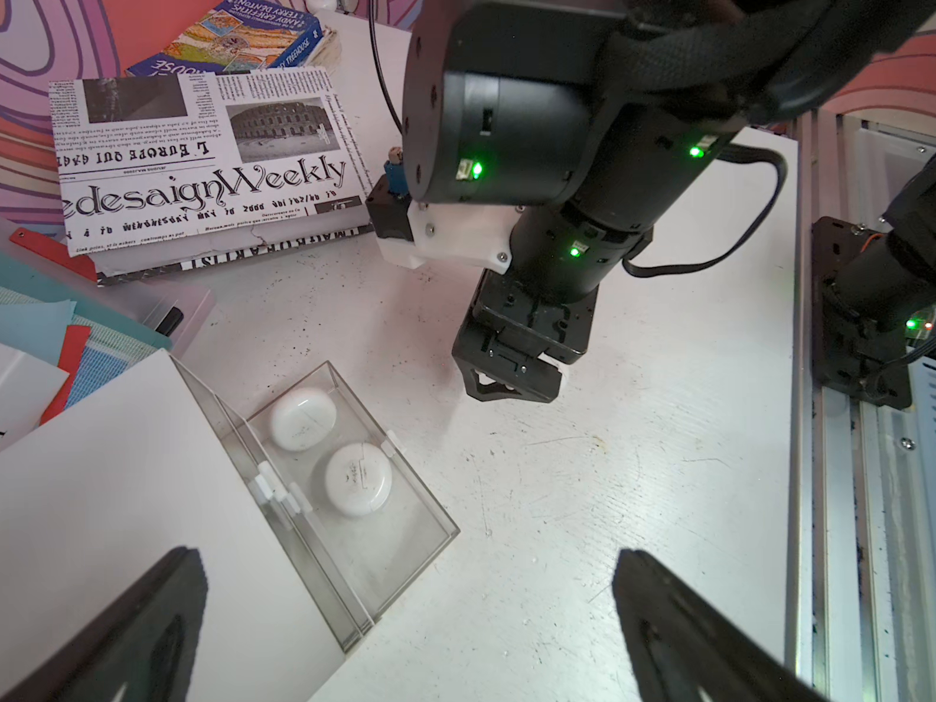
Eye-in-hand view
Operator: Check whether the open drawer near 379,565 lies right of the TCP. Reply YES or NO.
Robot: NO.
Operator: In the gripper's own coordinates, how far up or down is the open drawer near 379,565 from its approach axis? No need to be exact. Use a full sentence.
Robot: The TCP, moving up or down in the tool frame to center on the open drawer near 379,565, needs to go 17 centimeters down.
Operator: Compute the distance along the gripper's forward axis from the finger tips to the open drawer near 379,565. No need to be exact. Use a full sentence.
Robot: Counting only the direction the gripper points, the open drawer near 379,565 is ahead of the jaw tips by 12 centimeters.
